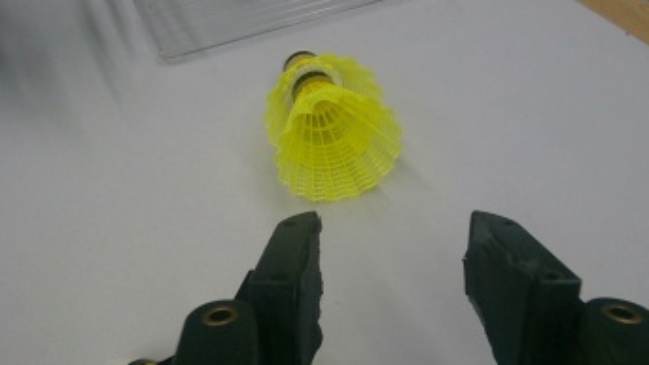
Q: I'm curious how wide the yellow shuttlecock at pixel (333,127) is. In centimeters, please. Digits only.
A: 7.0
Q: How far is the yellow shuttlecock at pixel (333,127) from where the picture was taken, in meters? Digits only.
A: 0.238
